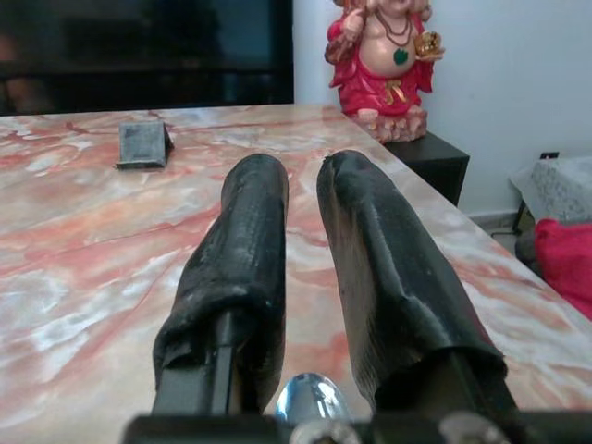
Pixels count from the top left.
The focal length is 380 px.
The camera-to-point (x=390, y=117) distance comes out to 1.07 m.
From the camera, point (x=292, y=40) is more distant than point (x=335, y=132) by 0.39 m.
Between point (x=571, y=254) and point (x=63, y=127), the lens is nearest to point (x=571, y=254).
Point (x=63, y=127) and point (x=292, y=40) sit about 0.65 m from each other.
